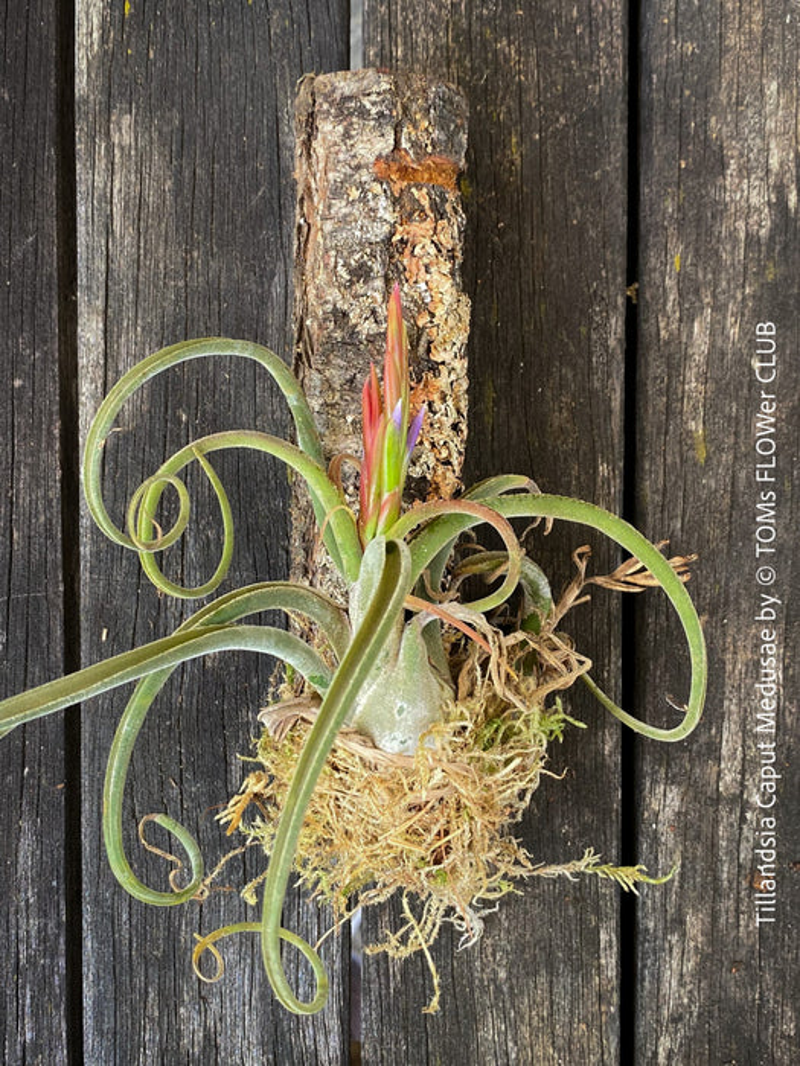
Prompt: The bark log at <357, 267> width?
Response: Approximately 6.0cm

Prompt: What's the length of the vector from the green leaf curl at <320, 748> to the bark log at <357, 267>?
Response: Approximately 19.0cm

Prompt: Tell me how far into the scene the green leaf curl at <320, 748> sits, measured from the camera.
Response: Approximately 36.7cm

